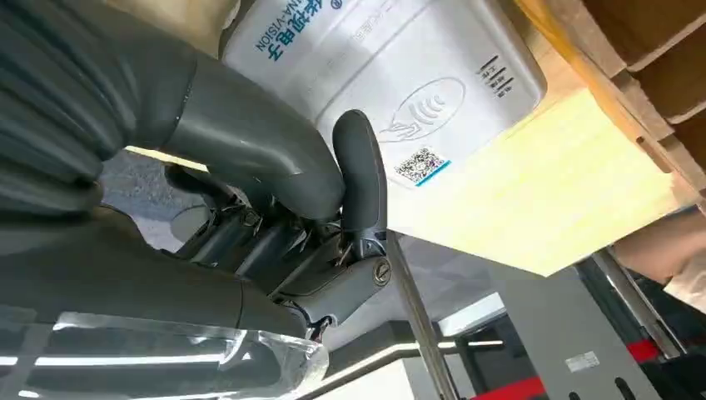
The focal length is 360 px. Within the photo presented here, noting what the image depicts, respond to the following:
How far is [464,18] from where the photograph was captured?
4.88 inches

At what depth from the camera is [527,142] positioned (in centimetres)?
25.1

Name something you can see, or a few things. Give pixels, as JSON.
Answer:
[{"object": "sensor", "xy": [400, 75]}]

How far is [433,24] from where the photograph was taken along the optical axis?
0.405ft

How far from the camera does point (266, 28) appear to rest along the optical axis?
0.380 feet

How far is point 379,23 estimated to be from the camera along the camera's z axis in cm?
12.0
